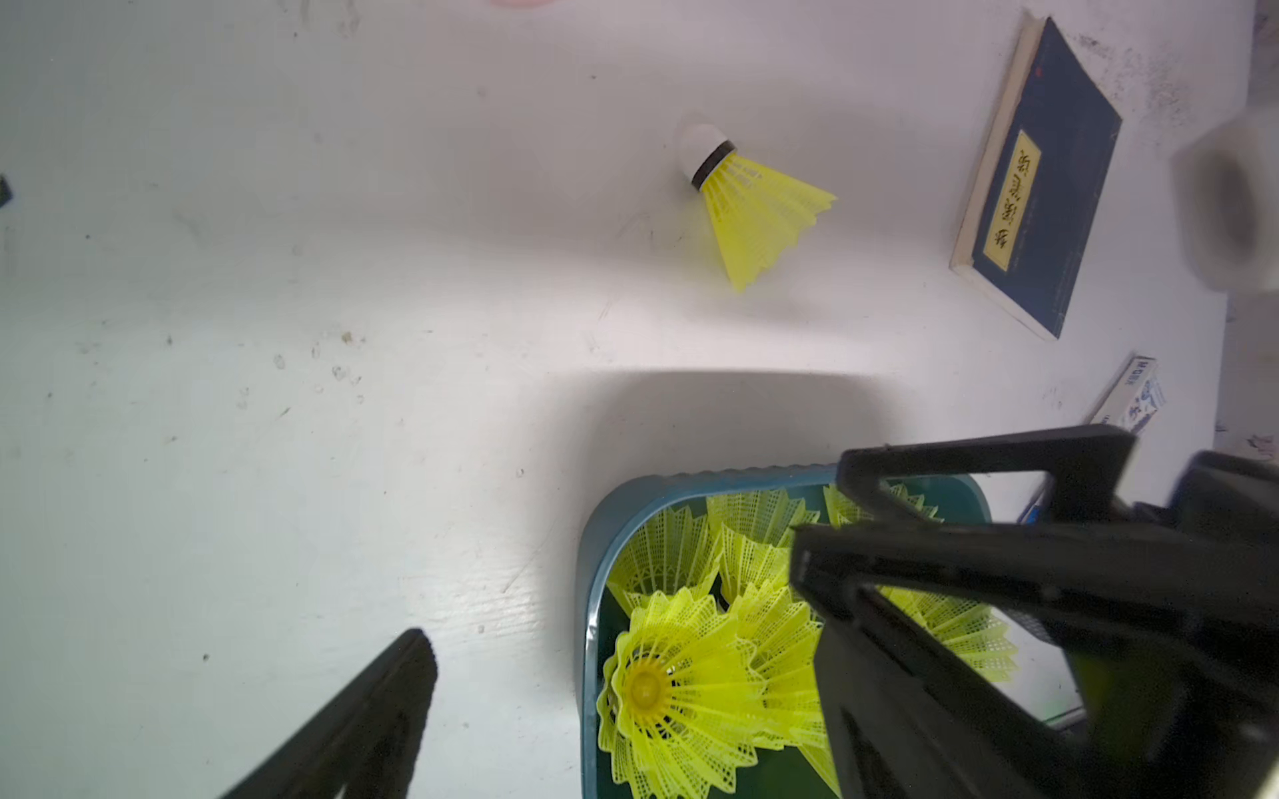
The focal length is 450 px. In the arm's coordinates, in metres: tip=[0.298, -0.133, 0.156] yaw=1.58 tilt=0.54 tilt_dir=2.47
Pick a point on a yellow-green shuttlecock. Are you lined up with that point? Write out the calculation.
Yellow-green shuttlecock: pixel (761, 206)
Going straight down, the gripper lands at: (533, 483)
Gap right in the image ≈ 0.112 m
Gap up in the image ≈ 0.134 m
Image right, in the arm's axes = (cos(yaw), sin(yaw)) = (cos(1.58), sin(1.58)) = (-0.009, 1.000)
Image up, in the arm's axes = (-sin(yaw), cos(yaw)) = (-1.000, -0.009)
Move = gap right × image right + gap up × image up = 0.112 × (-0.009, 1.000) + 0.134 × (-1.000, -0.009) = (-0.135, 0.111) m
Goal = tip + move = (0.298, -0.133) + (-0.135, 0.111) = (0.163, -0.022) m
Length of the move = √((-0.135)² + 0.111²) = 0.175 m
Lined up (within 0.02 m)? 0.175 ≥ 0.02, so no
